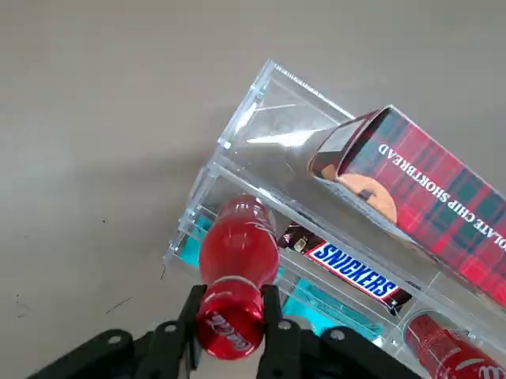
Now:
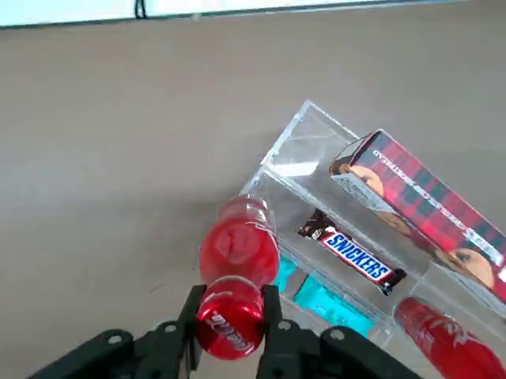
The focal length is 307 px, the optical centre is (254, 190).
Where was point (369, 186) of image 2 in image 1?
[372, 206]
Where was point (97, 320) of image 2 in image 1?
[46, 350]
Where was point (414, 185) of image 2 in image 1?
[450, 202]
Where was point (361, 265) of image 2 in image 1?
[361, 282]
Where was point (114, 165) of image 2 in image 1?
[40, 163]
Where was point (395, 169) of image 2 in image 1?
[417, 175]
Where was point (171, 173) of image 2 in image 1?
[114, 169]
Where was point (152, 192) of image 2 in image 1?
[93, 194]
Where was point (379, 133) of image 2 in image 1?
[389, 113]
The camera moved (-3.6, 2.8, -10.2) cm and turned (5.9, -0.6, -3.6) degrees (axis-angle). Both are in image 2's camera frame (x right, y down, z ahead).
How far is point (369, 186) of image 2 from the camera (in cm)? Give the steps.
Same point in image 1: (372, 206)
Lens distortion: small
Without the rotation = (372, 206) rotated by (-5.9, 0.6, 3.6) degrees = (375, 246)
Disparity in y = 246 - 186 = 60 px
Pixels from centre = 246 - 190 = 56 px
Depth = (focal length * move down - pixels from centre * move ahead) / disparity = (307 * 2.8 - 56 * (-10.2)) / 60 = (859.6 - (-571.2)) / 60 = 1430.8 / 60 = 23.8 cm
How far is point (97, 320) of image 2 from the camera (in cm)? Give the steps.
Same point in image 1: (46, 350)
Lens distortion: small
Without the rotation = (46, 350) rotated by (-5.9, 0.6, 3.6) degrees = (27, 377)
Disparity in x = 27 - 97 = -70 px
Pixels from centre = 27 - 254 = -227 px
Depth = (focal length * move right - pixels from centre * move ahead) / disparity = (307 * (-3.6) - (-227) * (-10.2)) / (-70) = (-1105.2 - 2315.4) / (-70) = -3420.6 / (-70) = 48.9 cm
